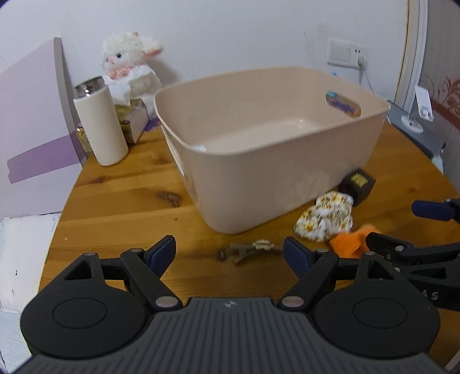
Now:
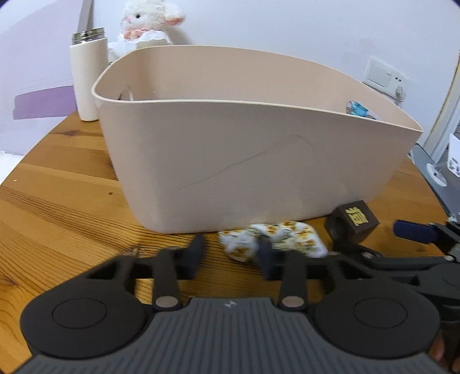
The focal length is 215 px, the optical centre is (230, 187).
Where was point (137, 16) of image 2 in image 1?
[118, 56]
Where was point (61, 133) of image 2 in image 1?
[88, 183]
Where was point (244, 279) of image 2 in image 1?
[303, 244]
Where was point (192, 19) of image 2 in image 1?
[165, 46]
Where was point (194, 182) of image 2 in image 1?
[265, 189]
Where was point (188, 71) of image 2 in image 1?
[198, 102]
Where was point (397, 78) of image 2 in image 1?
[356, 50]
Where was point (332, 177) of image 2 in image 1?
[338, 159]
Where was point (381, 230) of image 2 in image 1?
[378, 184]
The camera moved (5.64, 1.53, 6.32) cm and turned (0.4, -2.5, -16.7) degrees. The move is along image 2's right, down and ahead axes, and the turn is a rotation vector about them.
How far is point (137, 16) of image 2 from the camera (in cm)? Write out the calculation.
Match in image 1: (118, 56)
Lens distortion: too large to triangulate
Depth ~ 31.3 cm
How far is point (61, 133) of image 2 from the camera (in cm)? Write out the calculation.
Match in image 1: (88, 183)
Lens distortion: too large to triangulate
Depth ~ 26.3 cm
